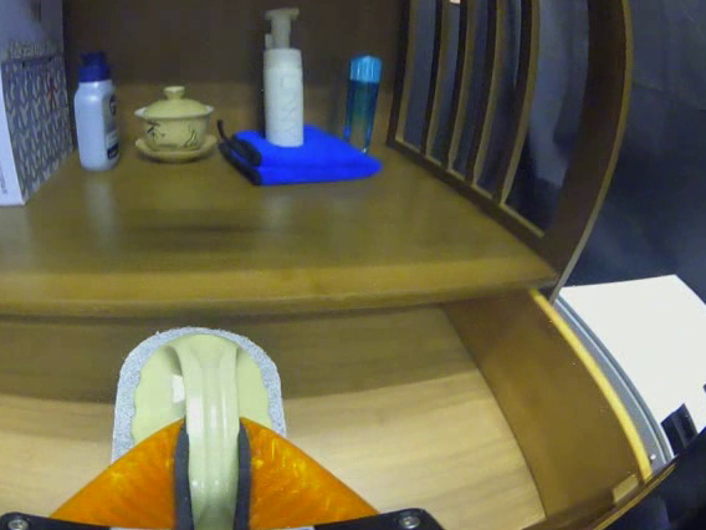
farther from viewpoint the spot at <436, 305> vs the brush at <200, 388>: The spot at <436, 305>
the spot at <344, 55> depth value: 47.4 cm
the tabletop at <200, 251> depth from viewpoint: 24.7 cm
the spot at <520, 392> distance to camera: 30.8 cm
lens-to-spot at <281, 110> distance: 40.8 cm
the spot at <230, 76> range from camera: 43.7 cm
